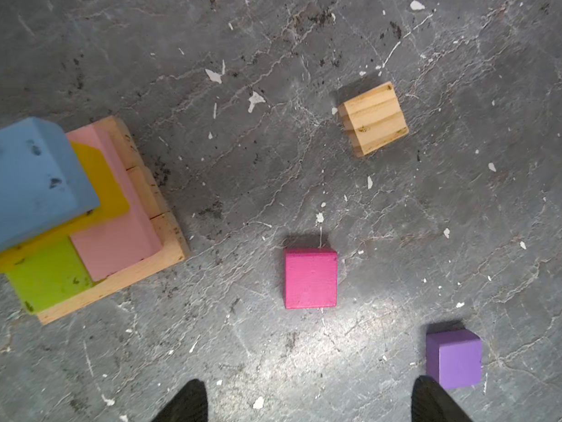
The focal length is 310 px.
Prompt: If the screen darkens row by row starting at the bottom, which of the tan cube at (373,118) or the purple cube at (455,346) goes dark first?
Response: the purple cube

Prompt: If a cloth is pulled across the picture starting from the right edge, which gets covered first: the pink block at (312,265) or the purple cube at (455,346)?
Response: the purple cube

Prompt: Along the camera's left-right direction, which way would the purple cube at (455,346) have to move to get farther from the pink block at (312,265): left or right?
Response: right

